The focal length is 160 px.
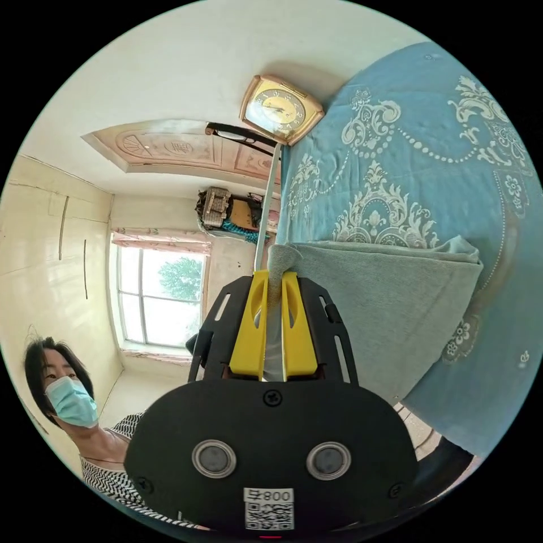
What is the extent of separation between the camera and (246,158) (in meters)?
1.126

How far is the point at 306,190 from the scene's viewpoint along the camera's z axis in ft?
1.784

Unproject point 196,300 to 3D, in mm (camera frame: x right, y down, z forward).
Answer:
(-1465, 435, 2816)

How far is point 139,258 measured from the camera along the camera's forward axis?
2.350m

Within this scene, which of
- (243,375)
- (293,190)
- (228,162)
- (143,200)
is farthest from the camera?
(143,200)

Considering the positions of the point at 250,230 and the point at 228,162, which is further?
the point at 250,230

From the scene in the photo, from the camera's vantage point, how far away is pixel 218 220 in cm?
179.2

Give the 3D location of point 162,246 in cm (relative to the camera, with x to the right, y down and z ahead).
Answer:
(-181.3, -51.7, 220.5)

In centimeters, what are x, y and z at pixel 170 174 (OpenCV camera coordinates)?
(-112.3, -113.0, 130.1)

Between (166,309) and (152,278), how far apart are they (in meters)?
0.680

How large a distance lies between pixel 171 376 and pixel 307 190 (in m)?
4.057

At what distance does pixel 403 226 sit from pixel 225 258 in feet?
8.576

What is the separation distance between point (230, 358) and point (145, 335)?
405.9cm

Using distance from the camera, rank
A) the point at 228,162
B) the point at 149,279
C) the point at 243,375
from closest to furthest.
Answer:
1. the point at 243,375
2. the point at 228,162
3. the point at 149,279

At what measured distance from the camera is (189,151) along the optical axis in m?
1.011

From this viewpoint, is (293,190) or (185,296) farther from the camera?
(185,296)

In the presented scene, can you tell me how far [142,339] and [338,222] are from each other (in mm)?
4198

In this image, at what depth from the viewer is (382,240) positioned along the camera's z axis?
0.257m

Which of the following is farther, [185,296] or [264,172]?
[185,296]

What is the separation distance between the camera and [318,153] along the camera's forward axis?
462 mm

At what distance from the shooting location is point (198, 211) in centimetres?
175.9

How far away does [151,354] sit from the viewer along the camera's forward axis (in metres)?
2.543

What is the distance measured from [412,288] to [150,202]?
3.160 metres
